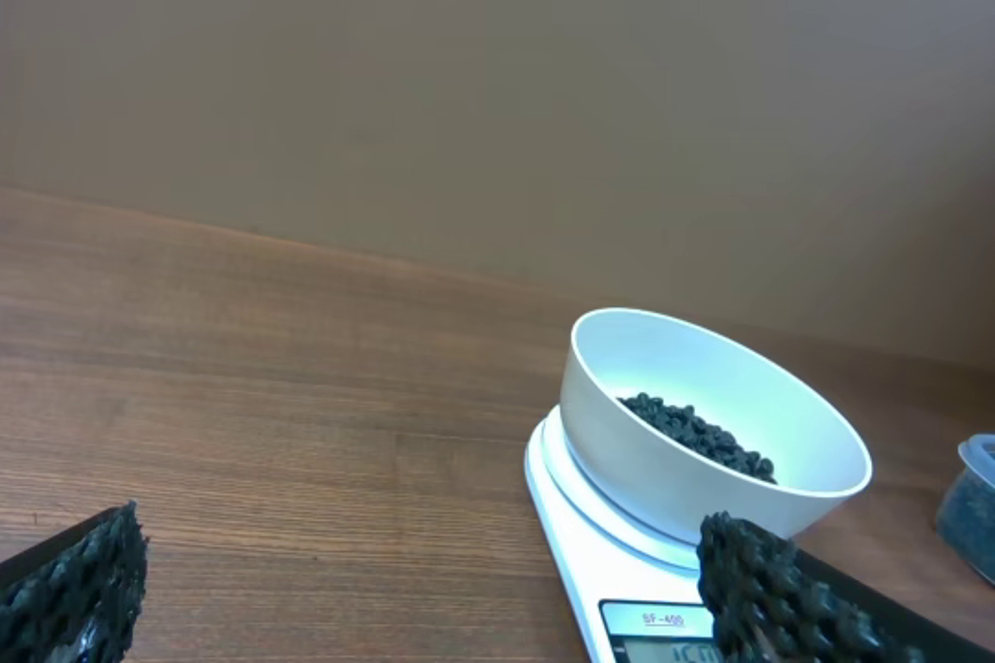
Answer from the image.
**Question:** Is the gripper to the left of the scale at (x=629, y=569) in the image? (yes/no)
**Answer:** Yes.

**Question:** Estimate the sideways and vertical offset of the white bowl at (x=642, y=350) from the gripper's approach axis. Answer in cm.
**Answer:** Right: 14 centimeters and down: 12 centimeters.

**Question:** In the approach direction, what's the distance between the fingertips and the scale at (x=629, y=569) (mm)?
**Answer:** 152 millimeters.

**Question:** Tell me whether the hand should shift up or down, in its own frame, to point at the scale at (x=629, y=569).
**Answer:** Down.

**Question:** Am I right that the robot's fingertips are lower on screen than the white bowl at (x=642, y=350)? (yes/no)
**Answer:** Yes.

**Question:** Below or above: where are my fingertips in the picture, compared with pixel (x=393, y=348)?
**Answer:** Below.

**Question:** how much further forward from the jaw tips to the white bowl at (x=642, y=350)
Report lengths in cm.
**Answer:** 29 centimeters.

